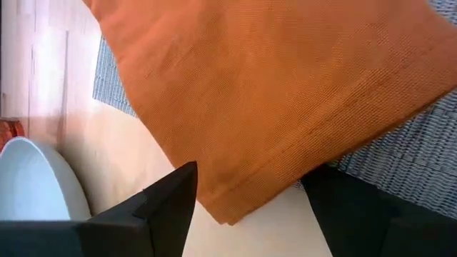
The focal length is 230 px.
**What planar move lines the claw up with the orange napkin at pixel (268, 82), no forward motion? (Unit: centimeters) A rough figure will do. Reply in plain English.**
1 cm to the right and 4 cm up to line up with the orange napkin.

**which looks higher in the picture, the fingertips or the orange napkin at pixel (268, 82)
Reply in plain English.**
In the picture, the orange napkin at pixel (268, 82) appears higher than the fingertips.

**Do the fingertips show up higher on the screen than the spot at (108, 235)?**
Yes.

